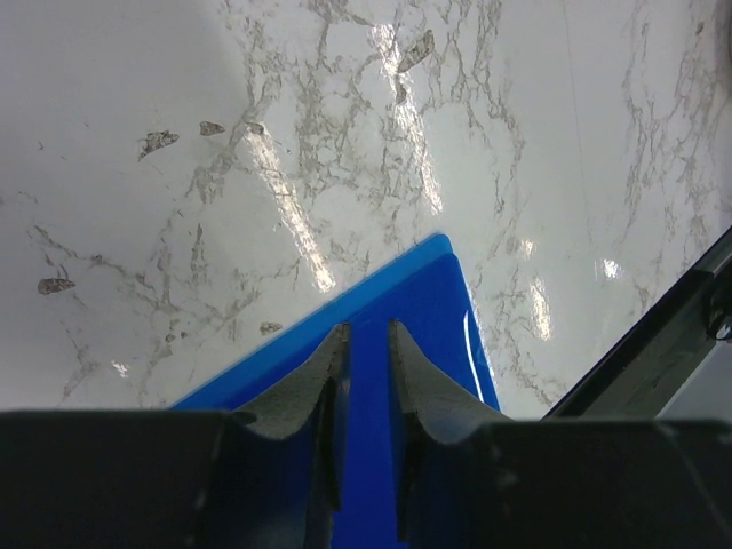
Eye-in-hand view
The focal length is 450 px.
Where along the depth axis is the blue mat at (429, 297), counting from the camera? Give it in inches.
10.1 inches
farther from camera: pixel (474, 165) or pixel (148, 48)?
pixel (474, 165)
